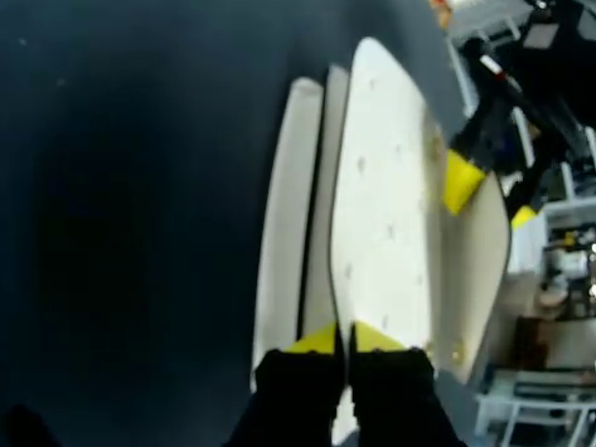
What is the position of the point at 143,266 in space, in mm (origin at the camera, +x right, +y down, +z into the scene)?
(-70, 19, 105)

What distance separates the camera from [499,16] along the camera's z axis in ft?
5.894

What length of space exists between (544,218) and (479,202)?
1568 millimetres

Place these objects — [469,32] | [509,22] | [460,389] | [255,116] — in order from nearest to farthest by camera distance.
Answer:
[255,116] → [460,389] → [509,22] → [469,32]

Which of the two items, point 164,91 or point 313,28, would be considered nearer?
point 164,91

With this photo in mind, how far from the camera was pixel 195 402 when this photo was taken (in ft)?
0.349

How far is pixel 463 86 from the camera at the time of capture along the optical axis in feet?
7.900

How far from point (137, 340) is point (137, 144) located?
88 millimetres

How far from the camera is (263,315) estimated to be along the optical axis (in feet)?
0.450

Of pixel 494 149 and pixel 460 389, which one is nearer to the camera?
pixel 494 149

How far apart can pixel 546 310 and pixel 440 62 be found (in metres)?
4.322

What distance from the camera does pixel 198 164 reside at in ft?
0.412

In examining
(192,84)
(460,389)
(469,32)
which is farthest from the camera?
(469,32)

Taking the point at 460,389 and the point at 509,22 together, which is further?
the point at 509,22

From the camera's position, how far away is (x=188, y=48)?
12.2 centimetres

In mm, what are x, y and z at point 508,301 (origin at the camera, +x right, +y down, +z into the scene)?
(2908, 1137, 2811)

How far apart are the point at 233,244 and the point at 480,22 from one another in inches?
149.80

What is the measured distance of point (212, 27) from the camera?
131 mm

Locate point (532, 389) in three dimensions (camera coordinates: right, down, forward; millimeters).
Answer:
(2422, 1868, 1631)

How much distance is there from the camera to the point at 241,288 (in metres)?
0.132

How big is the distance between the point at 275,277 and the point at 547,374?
135.39 inches

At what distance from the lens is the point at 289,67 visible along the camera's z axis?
16.4 centimetres

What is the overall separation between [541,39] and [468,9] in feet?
11.624
